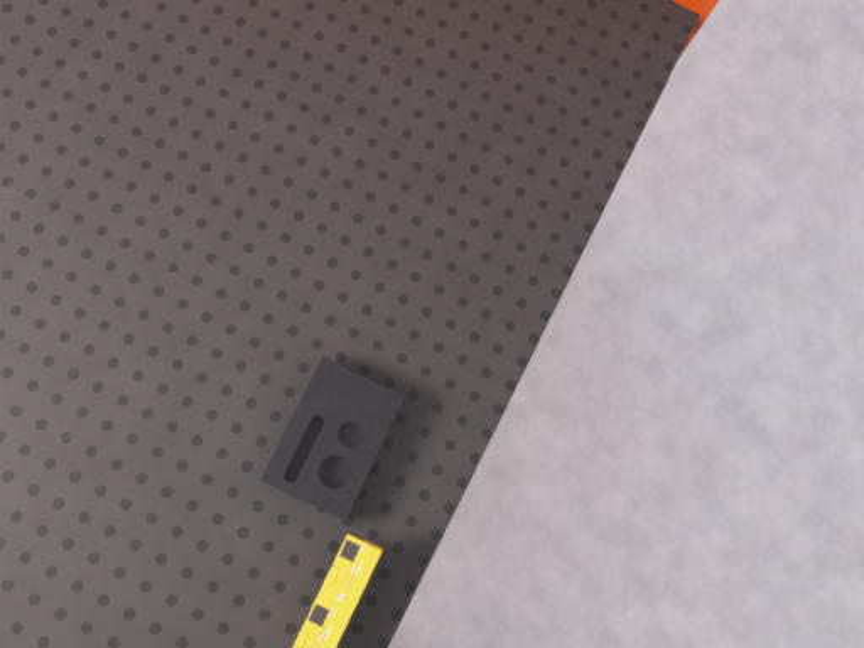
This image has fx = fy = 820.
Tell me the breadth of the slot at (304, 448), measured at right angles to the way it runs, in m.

0.014 m

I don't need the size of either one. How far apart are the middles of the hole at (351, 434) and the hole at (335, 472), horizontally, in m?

0.044 m

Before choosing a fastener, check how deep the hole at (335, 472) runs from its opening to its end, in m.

0.009 m

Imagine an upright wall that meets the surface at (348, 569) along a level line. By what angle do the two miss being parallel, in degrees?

80 deg

